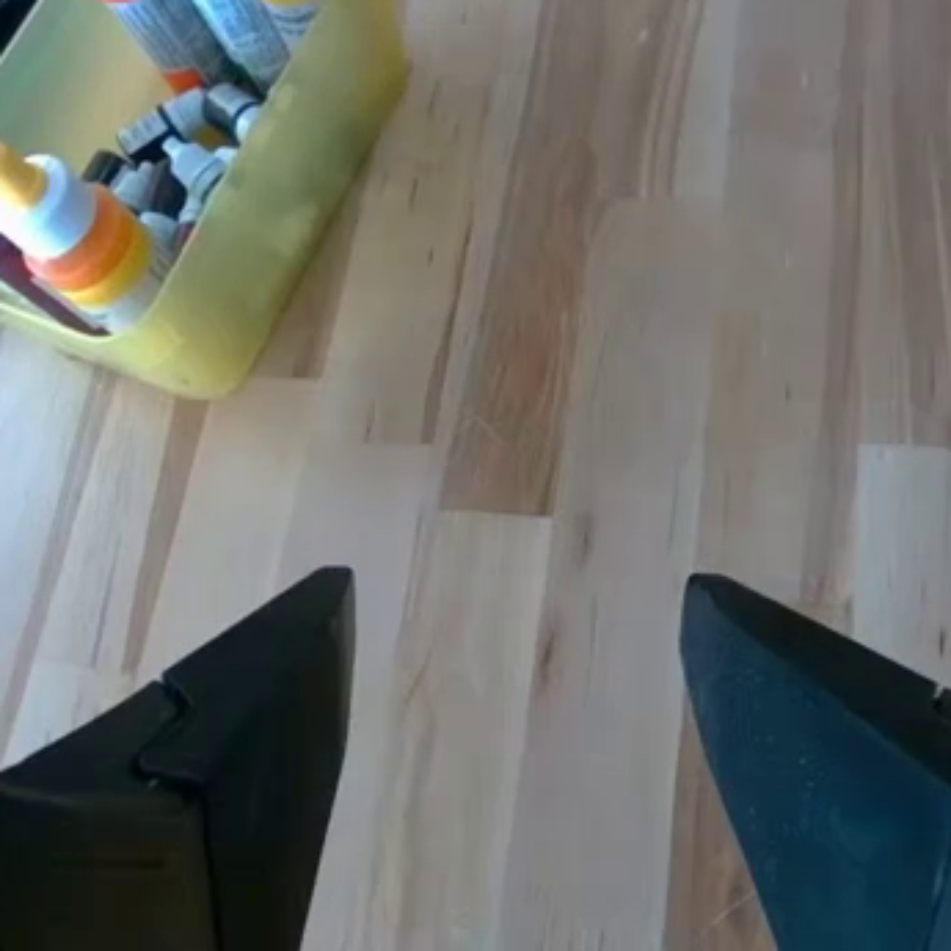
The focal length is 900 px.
the yellow cap left/right of gripper - Left.
the yellow cap distance from viewpoint - 249 millimetres.
wrist cam up-down from the tool axis to the yellow cap - Up: 45 millimetres.
